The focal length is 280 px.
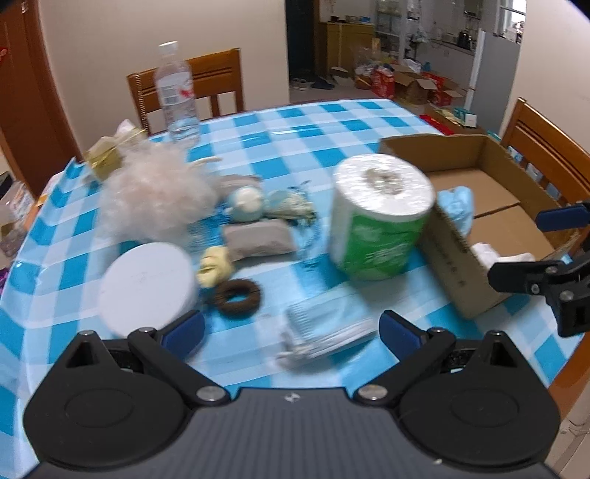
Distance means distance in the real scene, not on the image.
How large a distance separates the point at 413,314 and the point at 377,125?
0.455 m

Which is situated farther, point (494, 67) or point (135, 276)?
point (494, 67)

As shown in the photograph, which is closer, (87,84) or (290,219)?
(290,219)

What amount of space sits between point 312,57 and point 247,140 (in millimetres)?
3821

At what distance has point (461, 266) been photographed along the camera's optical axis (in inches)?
9.38

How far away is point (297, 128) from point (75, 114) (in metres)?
2.027

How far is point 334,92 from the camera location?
2.893 metres

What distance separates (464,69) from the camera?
9.749 ft

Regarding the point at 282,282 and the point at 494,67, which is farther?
the point at 494,67

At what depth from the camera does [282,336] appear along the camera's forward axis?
0.819ft

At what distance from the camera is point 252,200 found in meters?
0.320

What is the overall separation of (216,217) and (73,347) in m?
0.306

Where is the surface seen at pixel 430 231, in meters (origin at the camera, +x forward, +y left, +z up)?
(0.281, -0.155, 0.019)

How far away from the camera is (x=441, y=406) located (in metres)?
0.049

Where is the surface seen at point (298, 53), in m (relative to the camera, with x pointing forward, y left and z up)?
(3.220, -0.095, 2.771)

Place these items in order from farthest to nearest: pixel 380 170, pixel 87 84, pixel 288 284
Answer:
1. pixel 87 84
2. pixel 288 284
3. pixel 380 170

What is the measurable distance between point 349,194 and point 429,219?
113 millimetres

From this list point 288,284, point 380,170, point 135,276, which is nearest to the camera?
point 135,276

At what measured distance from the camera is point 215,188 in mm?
346

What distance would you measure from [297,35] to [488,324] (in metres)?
4.144

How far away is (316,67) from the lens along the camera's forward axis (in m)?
3.387

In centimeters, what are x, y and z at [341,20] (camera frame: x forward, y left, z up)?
(281.6, -68.9, 317.0)

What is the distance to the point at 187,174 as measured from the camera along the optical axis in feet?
1.012
